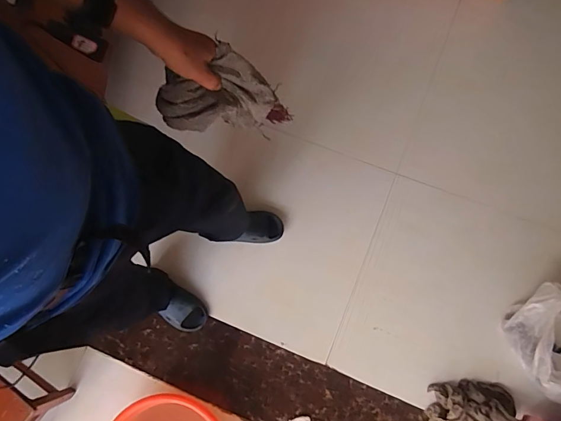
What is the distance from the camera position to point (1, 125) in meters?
0.297

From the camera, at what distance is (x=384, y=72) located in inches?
74.04

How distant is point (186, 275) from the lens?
1459mm

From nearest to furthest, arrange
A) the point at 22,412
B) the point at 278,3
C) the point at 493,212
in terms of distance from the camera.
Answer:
the point at 22,412 < the point at 493,212 < the point at 278,3

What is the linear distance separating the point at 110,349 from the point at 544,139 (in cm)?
187.9

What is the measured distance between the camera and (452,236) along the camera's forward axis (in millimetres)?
1463

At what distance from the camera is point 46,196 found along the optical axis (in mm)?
371

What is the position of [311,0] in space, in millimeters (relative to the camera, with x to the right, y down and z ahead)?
(138, -941, 1837)

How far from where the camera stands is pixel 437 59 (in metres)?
1.814

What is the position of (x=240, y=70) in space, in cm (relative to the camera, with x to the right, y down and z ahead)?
(-6.4, -21.9, 63.9)

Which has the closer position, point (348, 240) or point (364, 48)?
point (348, 240)

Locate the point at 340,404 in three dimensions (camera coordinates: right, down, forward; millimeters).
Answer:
(201, 653, 1349)

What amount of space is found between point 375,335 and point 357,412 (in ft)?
0.857

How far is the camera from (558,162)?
165.2cm

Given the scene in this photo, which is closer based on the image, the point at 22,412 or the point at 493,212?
the point at 22,412

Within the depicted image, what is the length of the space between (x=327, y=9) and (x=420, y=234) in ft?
3.587

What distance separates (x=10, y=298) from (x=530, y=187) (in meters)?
1.751

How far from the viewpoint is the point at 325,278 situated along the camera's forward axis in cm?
148.6

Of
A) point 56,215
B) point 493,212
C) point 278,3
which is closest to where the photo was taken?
point 56,215

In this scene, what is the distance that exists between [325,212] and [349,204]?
99mm

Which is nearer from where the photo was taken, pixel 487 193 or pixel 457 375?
pixel 457 375

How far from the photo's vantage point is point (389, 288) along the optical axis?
1459 mm

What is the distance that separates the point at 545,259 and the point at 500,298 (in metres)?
0.224
